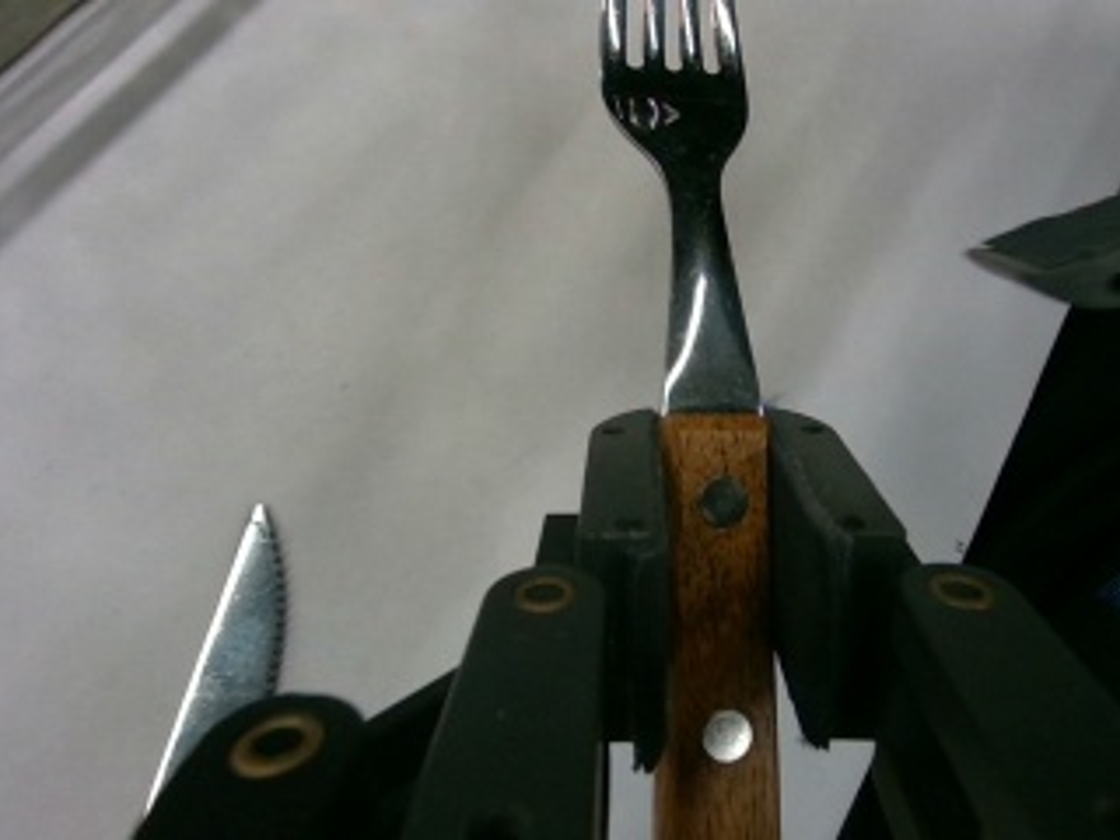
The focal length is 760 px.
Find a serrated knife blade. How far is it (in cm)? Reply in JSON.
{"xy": [232, 677], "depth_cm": 14.6}
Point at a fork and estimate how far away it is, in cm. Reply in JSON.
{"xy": [677, 106], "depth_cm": 10.3}
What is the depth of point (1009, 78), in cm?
23.2
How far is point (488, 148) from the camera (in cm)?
18.6
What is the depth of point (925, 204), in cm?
21.2
